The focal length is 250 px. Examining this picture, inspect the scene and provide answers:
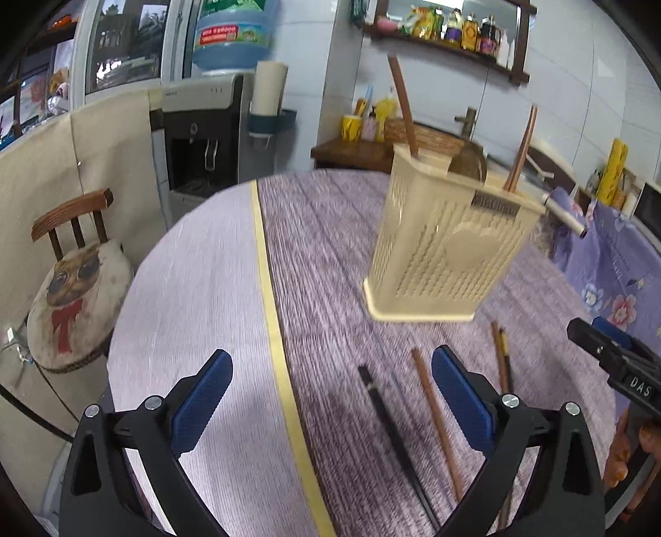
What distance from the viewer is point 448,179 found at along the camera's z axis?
0.146 m

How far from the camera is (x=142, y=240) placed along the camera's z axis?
73.1cm

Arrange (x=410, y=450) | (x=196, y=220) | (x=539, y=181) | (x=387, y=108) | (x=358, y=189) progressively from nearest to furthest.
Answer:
1. (x=410, y=450)
2. (x=196, y=220)
3. (x=358, y=189)
4. (x=539, y=181)
5. (x=387, y=108)

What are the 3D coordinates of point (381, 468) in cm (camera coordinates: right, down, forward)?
(3.6, 13.6, 14.1)

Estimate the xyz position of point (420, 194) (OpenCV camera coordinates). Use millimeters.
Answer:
(61, -57, 159)

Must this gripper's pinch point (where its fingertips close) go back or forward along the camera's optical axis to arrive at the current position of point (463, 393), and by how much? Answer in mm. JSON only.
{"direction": "back", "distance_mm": 54}

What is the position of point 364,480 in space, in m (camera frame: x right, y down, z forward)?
(0.023, 0.141, 0.134)

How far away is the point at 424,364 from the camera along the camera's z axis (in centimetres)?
21.2

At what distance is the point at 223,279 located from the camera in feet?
0.848

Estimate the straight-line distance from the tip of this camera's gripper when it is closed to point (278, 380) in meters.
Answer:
0.084

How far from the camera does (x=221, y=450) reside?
135 mm

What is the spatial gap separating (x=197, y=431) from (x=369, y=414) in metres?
0.140

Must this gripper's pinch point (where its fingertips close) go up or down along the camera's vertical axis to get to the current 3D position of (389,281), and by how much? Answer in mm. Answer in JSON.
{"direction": "up", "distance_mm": 32}

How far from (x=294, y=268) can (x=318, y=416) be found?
16.9 centimetres

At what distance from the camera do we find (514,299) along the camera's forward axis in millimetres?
307

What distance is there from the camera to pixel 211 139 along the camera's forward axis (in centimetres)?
61.0

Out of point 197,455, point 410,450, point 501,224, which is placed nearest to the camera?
point 197,455

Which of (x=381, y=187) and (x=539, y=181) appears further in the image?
(x=539, y=181)

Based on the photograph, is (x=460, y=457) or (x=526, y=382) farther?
(x=526, y=382)

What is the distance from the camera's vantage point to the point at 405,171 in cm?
17.1

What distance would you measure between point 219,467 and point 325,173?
56.5 cm

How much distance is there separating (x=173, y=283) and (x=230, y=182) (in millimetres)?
573

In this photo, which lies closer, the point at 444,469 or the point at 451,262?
the point at 444,469

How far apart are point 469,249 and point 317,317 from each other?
152 millimetres

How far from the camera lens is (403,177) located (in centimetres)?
17.7

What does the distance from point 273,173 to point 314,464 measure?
3.199 ft

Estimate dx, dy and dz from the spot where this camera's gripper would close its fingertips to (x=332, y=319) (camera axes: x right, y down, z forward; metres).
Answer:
(0.001, 0.006, 0.110)
